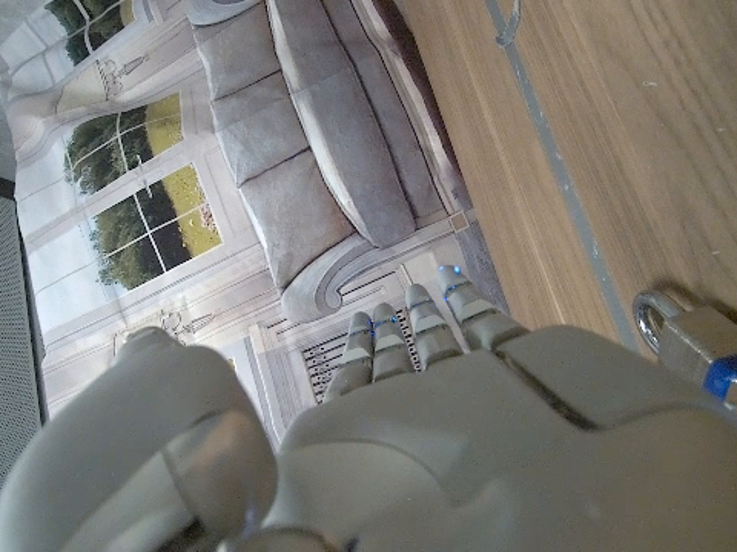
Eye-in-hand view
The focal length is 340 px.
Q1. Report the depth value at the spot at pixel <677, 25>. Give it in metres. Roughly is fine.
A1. 0.16 m

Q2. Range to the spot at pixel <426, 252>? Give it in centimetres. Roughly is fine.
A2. 55 cm

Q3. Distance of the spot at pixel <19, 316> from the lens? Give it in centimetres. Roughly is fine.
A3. 104 cm

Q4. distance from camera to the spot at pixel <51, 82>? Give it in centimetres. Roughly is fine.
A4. 69 cm

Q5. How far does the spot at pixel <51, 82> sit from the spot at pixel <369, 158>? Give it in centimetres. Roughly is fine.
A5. 74 cm

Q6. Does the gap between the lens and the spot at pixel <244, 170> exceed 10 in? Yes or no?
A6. yes

